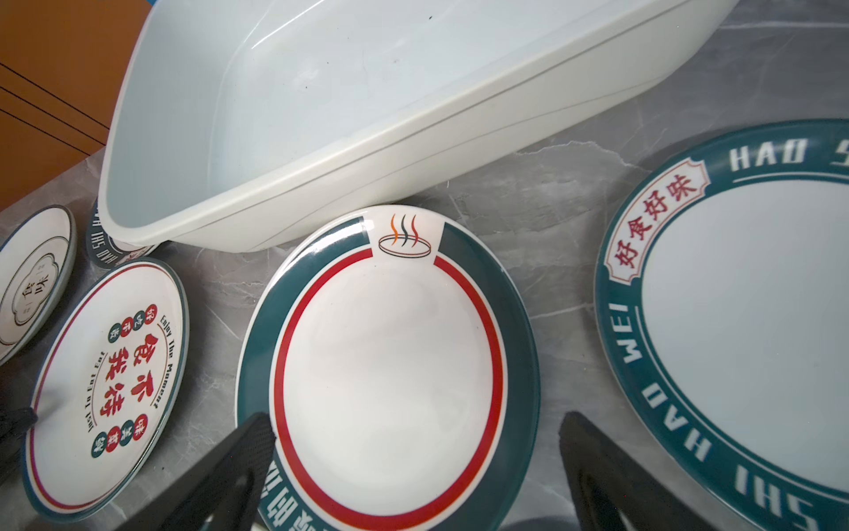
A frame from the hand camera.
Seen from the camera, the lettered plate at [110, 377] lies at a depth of 11.5 in.
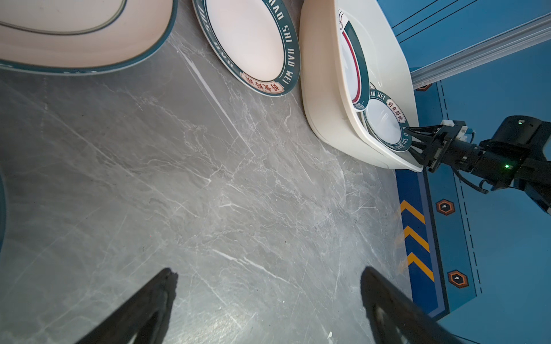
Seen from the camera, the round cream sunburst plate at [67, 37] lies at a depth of 5.7 in.
